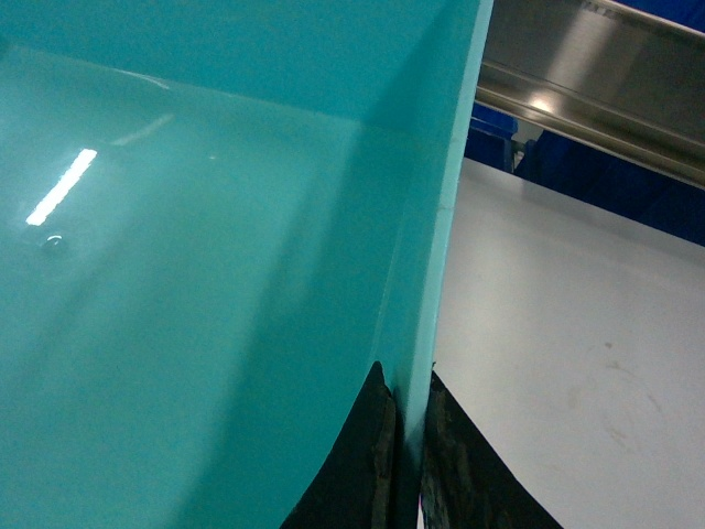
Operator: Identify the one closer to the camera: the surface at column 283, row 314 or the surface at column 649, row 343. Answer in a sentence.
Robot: Between the surface at column 283, row 314 and the surface at column 649, row 343, the one closer to the camera is the surface at column 283, row 314.
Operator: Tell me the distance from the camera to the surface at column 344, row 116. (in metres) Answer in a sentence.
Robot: The camera is separated from the surface at column 344, row 116 by 0.237 metres.
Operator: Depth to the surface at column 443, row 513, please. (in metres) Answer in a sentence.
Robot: The range from the camera to the surface at column 443, row 513 is 0.071 metres.
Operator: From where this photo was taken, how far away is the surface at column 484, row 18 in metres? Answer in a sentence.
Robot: The camera's distance to the surface at column 484, row 18 comes out to 0.121 metres.
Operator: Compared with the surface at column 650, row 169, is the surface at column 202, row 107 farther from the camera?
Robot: No.
